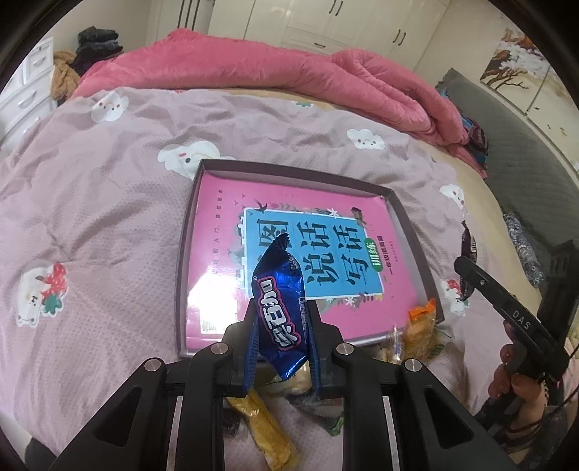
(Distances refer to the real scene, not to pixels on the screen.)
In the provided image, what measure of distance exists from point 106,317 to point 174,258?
0.302 feet

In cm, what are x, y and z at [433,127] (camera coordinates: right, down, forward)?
(70.8, -57.4, 77.3)

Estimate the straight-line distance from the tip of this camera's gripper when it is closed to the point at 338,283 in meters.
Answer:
0.130

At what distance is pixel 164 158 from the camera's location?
26.8 centimetres

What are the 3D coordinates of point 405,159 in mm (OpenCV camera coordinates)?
(298, -220, 461)

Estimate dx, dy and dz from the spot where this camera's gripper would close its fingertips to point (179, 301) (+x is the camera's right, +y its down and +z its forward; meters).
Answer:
(-0.088, 0.010, 0.038)

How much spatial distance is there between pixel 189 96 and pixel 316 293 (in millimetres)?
435

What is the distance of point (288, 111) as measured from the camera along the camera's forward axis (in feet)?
1.351

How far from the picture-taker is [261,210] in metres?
0.271

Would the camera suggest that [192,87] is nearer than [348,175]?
No

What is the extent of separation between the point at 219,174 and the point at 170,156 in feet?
0.282

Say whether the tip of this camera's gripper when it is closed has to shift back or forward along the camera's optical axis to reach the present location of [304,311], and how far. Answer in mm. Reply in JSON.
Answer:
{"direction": "back", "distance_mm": 28}

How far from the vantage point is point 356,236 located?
11.55 inches

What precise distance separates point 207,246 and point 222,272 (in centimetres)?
3.3

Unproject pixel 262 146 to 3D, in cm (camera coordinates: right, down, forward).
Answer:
(-3.6, -16.7, 33.7)

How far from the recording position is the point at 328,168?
0.346m

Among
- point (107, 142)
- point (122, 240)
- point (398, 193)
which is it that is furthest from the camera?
point (398, 193)

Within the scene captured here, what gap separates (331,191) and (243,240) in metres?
0.161

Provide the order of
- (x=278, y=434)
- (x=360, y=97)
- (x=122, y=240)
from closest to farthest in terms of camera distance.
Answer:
(x=278, y=434) < (x=122, y=240) < (x=360, y=97)

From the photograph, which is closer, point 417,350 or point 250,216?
point 417,350

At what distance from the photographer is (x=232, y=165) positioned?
26.9cm

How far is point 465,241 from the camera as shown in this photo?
0.174m

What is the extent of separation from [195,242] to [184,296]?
0.062 metres

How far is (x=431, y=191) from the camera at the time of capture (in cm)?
41.3

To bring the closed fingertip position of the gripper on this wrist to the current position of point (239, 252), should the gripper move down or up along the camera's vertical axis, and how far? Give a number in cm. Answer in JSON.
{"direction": "up", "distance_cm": 3.1}

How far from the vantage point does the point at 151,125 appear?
29.0 cm

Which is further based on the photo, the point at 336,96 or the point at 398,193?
the point at 336,96
